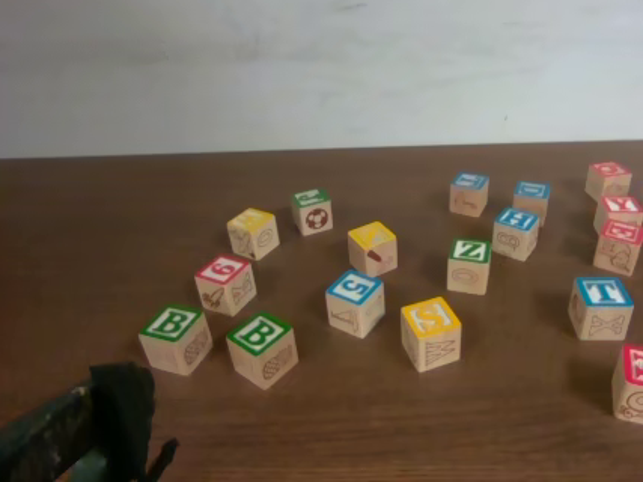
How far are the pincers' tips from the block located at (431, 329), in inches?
approx. 8 in
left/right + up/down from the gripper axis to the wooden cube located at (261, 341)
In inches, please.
3 in to the left; 5 in down
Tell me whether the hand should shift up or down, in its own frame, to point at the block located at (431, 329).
down
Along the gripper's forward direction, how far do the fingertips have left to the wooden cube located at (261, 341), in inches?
approx. 6 in
